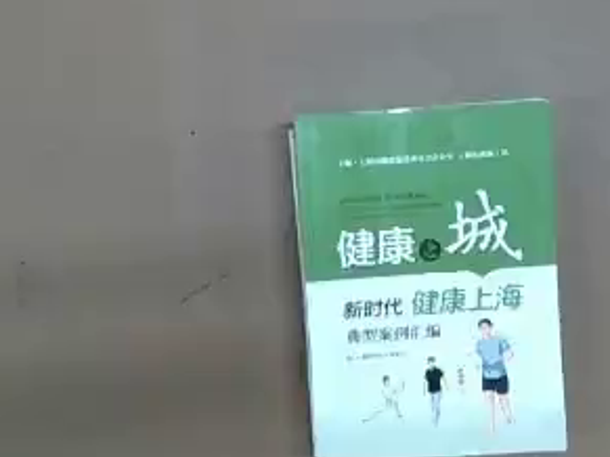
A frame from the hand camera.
camera-to-point column 527, row 409 distance: 55.9 cm
real distance point column 512, row 175 to point column 193, row 149: 22.6 cm
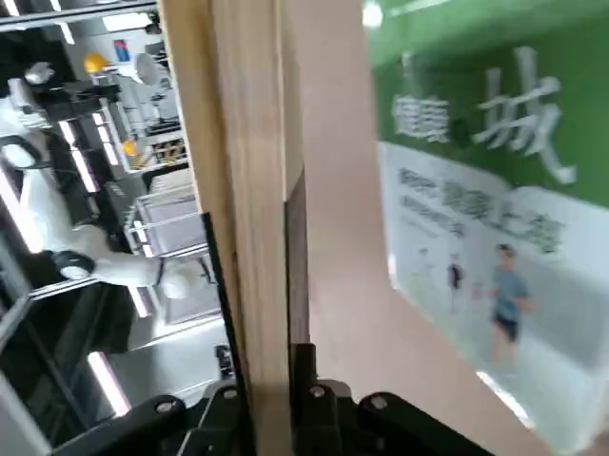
camera-to-point column 52, row 237 distance: 98.4 cm
real distance point column 52, row 237 to point column 461, row 56: 111.3 cm
